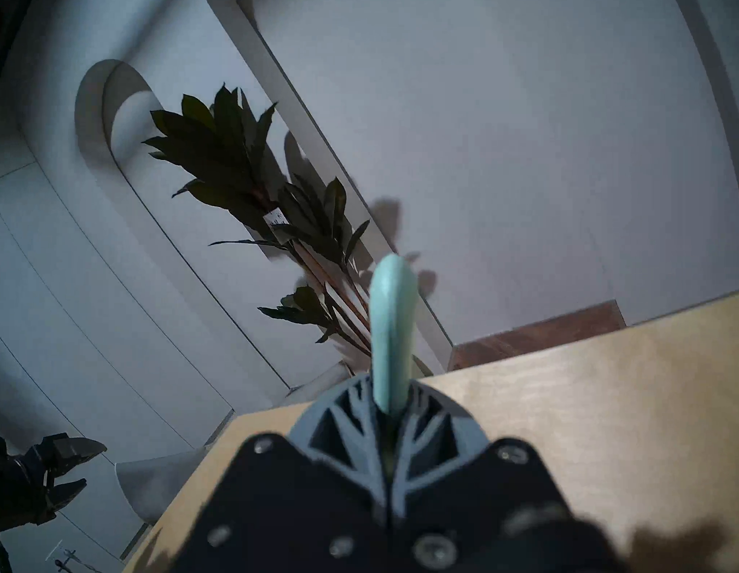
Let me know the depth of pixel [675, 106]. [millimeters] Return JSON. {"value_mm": 833}
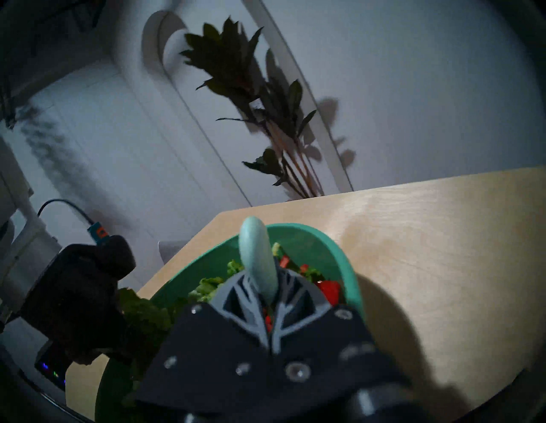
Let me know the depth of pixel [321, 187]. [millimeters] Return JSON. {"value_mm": 1550}
